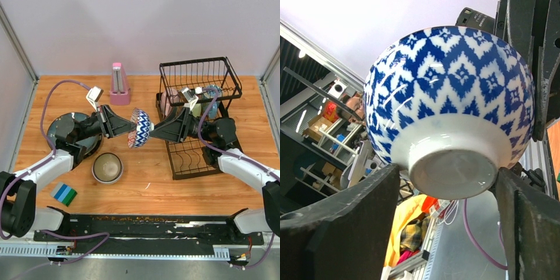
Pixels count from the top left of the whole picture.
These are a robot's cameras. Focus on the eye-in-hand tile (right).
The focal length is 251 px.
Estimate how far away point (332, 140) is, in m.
4.100
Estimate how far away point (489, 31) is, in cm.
28.2
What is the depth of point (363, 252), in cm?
9.6
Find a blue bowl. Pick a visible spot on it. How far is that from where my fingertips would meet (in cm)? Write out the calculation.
Where the fingertips would meet: pixel (447, 169), depth ≈ 14.9 cm
Blue bowl: pixel (445, 87), depth ≈ 11.9 cm
Forward = object depth - fingertip depth = 11.9 - 14.9 = -3.0 cm
Right of the fingertips ≈ 0.1 cm
Down from the fingertips ≈ -4.2 cm
Straight-line distance = sqrt(forward^2 + right^2 + down^2) = sqrt((-3.0)^2 + 0.1^2 + (-4.2)^2) = 5.2 cm
